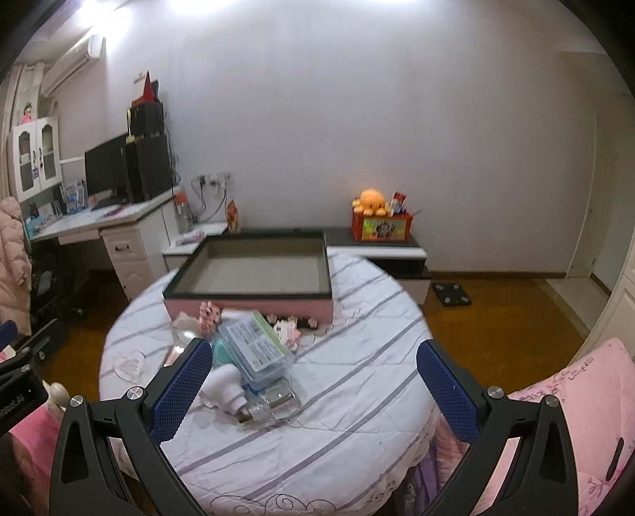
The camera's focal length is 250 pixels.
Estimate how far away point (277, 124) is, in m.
1.216
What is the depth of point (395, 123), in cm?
119.9
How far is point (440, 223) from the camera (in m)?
1.523
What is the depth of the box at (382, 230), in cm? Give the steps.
Physical span: about 14.1 cm
Opposite edges: (382, 216), (382, 241)
Span in pixels = 241 - 216 = 25 px
Depth = focal length * physical span / span in pixels = 250 * 14.1 / 25 = 141.0 cm
